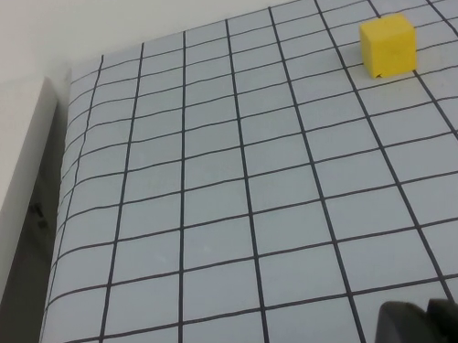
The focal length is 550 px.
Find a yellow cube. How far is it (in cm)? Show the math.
Position in the image: (388, 45)
Edge pixels: (385, 15), (393, 75)
Span in pixels = sqrt((393 - 385)^2 + (75 - 15)^2) = 61 px
True span ≈ 5.0 cm
Distance = focal length * true span / span in pixels = 550 * 5.0 / 61 = 45.1 cm
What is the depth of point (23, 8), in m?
0.618
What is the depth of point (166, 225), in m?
0.389
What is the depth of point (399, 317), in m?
0.103
